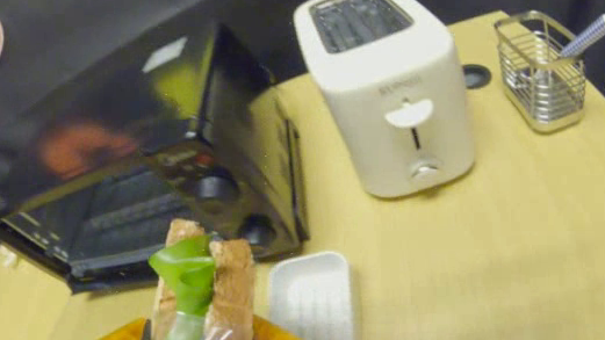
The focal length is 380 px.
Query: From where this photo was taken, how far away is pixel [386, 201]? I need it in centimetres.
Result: 39.2
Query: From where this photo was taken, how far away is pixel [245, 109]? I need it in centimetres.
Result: 33.4
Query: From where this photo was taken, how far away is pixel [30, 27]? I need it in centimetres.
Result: 56.7
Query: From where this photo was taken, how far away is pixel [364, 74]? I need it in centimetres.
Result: 28.4
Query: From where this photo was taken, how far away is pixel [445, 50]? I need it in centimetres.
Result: 27.2
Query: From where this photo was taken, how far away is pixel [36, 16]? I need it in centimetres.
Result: 55.4
